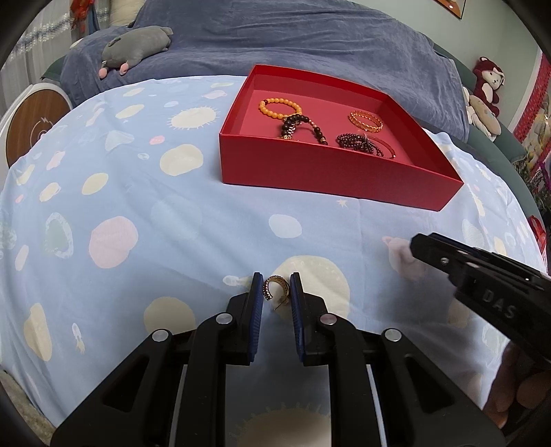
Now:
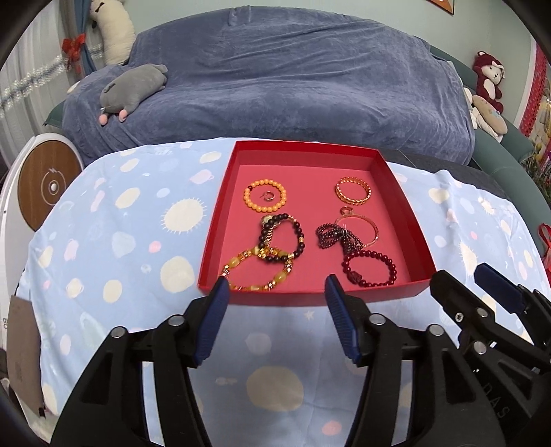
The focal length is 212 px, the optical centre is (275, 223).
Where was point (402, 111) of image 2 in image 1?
[401, 92]
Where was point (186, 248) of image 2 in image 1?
[194, 139]
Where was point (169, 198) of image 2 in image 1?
[178, 107]
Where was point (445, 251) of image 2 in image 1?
hidden
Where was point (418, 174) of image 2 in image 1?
hidden
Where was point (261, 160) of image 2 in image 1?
[277, 86]
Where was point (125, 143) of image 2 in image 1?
hidden
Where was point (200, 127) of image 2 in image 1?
hidden
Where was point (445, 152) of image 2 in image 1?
hidden
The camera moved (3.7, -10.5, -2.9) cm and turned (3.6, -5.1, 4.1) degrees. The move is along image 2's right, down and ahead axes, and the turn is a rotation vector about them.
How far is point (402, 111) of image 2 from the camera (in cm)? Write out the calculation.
Match in image 1: (401, 92)
Lens distortion: too large to triangulate
Estimated depth: about 75.2 cm
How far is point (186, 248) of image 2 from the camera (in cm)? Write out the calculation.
Match in image 1: (194, 139)
Lens distortion: too large to triangulate
Estimated depth: about 24.8 cm
